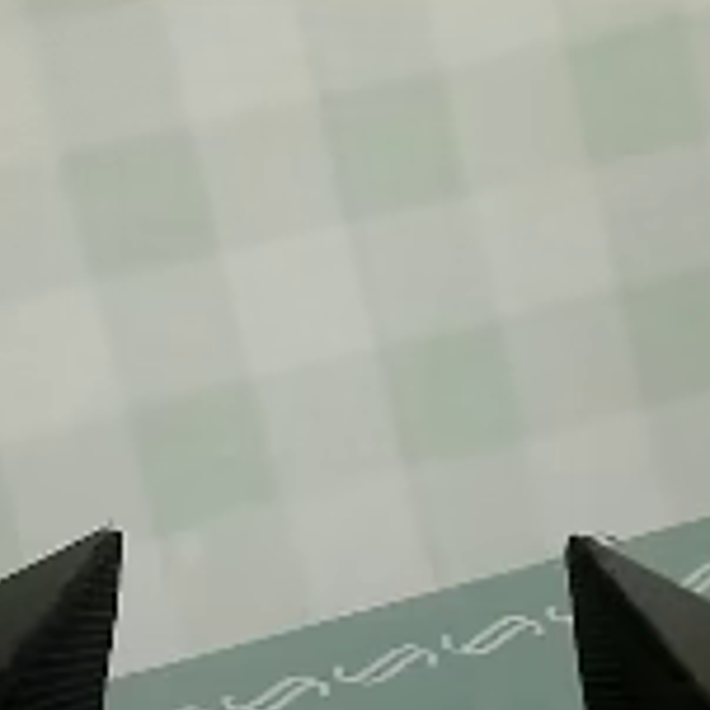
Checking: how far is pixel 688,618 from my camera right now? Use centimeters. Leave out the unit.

9.4

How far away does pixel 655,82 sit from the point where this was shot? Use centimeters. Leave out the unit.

35.3

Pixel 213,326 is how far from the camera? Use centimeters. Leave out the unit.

33.7

